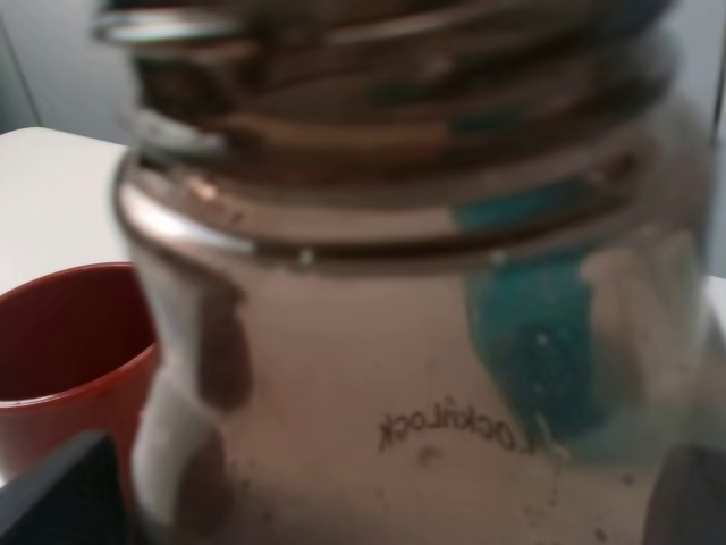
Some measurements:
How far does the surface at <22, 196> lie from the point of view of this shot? Around 471 millimeters
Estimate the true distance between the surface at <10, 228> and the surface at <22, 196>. Around 43 millimeters
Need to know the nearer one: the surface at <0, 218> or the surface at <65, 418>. The surface at <65, 418>
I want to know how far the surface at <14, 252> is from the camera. Around 413 millimeters
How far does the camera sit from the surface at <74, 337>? Around 257 millimeters
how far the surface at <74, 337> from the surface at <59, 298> Around 16 millimeters
